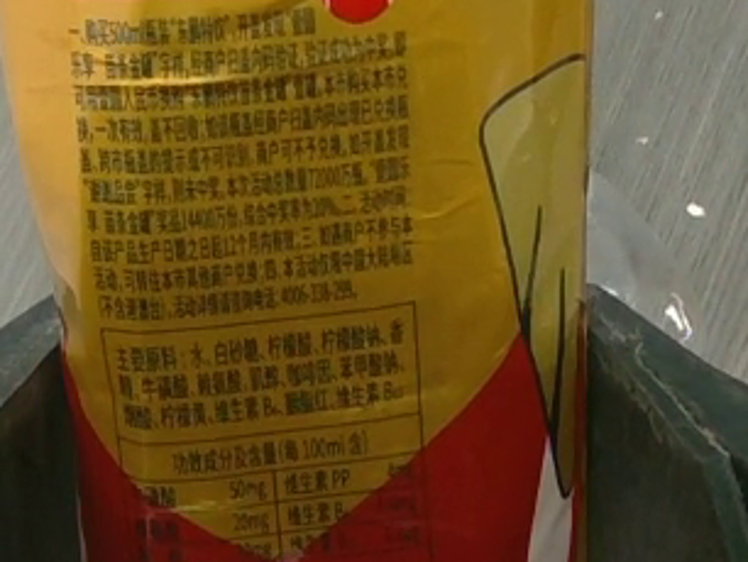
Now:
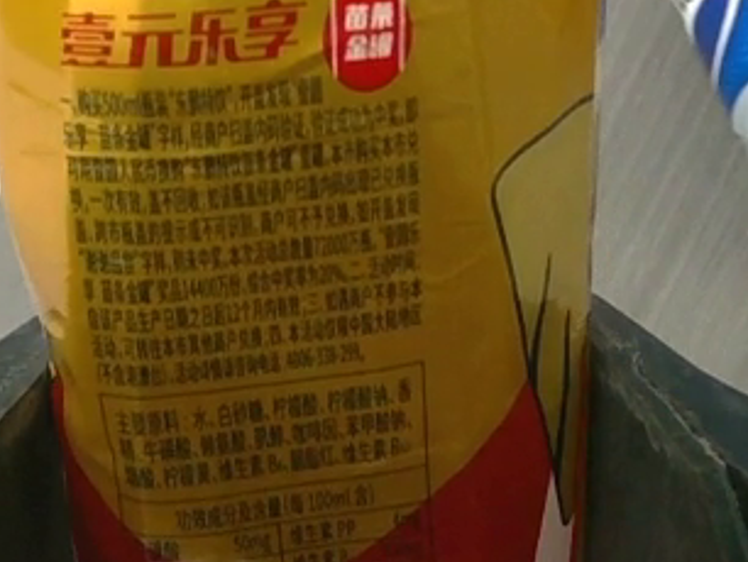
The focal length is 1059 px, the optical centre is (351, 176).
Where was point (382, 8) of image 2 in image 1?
moved
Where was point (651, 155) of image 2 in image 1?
hidden
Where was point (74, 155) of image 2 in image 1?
moved
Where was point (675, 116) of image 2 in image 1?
hidden
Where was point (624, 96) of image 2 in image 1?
hidden
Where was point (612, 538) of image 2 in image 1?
on the gripper
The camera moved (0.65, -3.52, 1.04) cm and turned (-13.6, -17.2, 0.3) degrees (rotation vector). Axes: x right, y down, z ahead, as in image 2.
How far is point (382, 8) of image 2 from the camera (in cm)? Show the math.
Same point in image 1: it moved, so can't triangulate
Depth ≈ 8.9 cm
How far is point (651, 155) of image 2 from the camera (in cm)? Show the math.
Same point in image 1: hidden, so can't triangulate
Depth ≈ 33.9 cm
